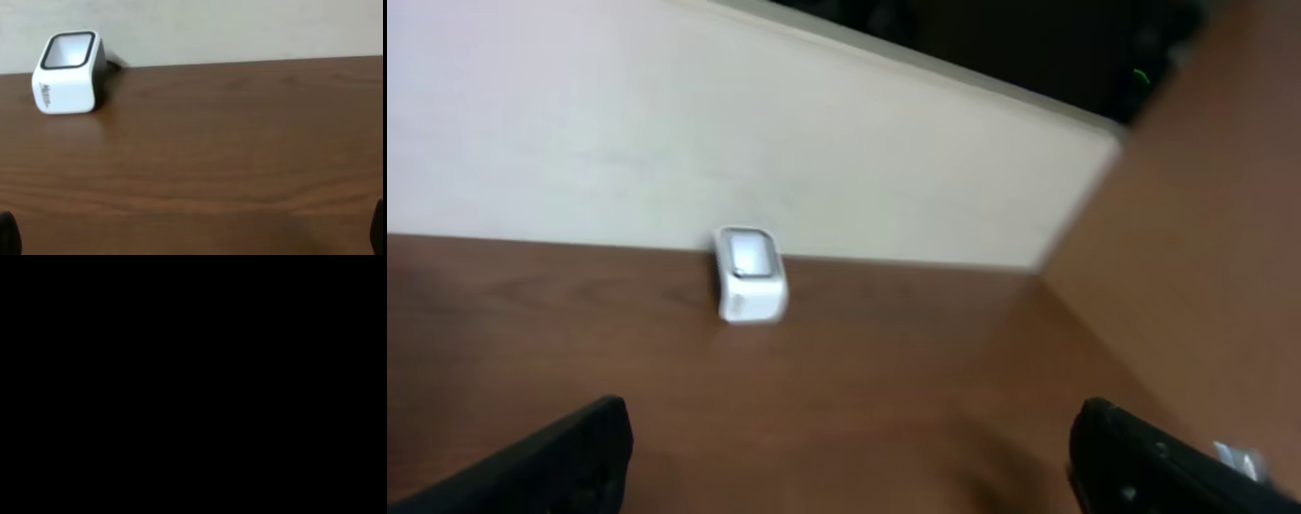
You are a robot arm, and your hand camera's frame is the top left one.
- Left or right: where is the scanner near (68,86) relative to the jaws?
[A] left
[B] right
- A
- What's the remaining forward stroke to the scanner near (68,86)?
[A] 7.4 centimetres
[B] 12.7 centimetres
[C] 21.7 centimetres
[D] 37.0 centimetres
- D
